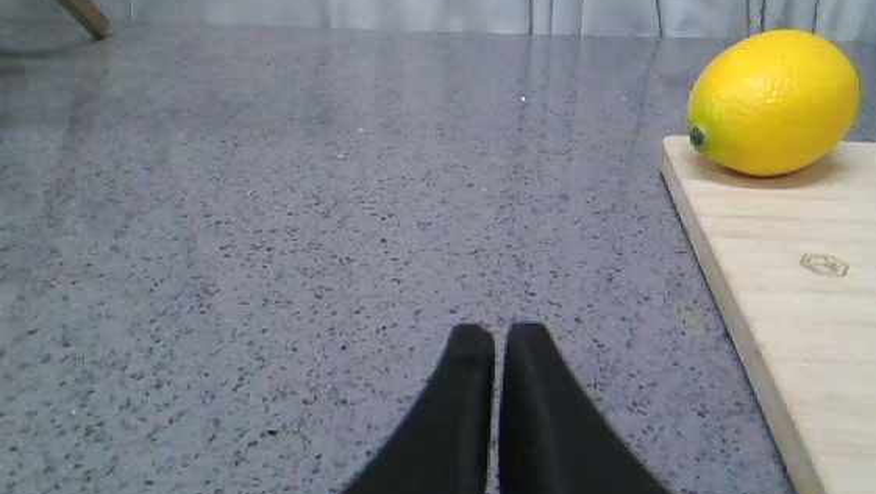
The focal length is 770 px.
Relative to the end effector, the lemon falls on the right.
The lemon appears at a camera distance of 13.4 inches.
